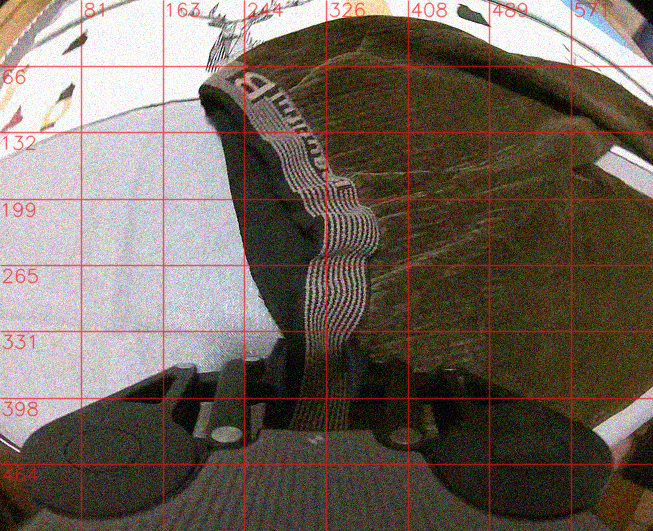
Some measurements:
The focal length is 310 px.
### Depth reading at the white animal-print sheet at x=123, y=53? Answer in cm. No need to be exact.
about 23 centimetres

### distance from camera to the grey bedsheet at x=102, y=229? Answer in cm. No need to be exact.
about 20 centimetres

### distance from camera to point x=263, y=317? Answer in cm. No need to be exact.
about 19 centimetres

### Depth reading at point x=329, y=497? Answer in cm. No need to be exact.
about 4 centimetres

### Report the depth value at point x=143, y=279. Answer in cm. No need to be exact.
about 19 centimetres

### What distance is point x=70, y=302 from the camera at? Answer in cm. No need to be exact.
about 19 centimetres

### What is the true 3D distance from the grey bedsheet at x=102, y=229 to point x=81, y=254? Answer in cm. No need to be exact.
about 3 centimetres

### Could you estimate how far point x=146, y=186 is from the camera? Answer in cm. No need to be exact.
about 21 centimetres

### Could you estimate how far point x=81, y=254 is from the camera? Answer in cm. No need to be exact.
about 19 centimetres

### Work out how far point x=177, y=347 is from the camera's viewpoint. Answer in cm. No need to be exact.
about 19 centimetres

